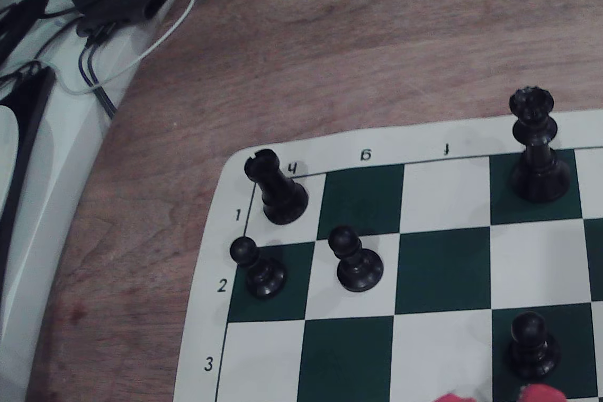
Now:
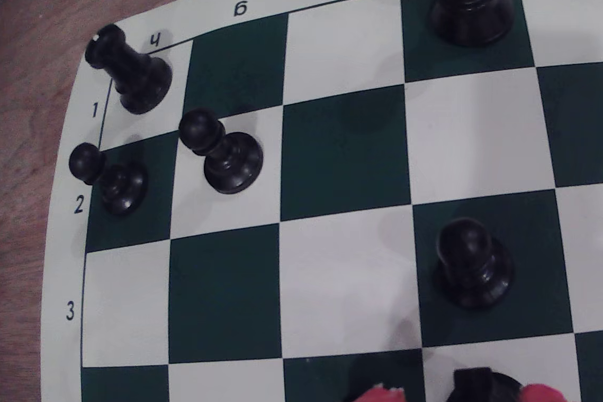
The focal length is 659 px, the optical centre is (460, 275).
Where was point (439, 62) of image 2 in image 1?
[516, 212]
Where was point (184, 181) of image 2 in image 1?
[318, 279]
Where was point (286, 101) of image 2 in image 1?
[402, 230]
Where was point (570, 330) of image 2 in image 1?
[596, 395]
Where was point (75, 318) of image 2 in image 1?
[213, 370]
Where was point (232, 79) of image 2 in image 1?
[358, 209]
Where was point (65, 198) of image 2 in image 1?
[208, 279]
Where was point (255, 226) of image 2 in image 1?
[375, 316]
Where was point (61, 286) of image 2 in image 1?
[200, 345]
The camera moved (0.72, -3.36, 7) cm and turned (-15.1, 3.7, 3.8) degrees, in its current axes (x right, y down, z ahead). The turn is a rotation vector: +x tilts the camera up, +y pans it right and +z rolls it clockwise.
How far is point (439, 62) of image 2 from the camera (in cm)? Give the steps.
In image 1: (516, 212)
Lens distortion: too large to triangulate
Estimated depth ≈ 17.9 cm
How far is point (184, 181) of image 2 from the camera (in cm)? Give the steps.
In image 1: (318, 279)
Lens distortion: too large to triangulate
Estimated depth ≈ 18.2 cm
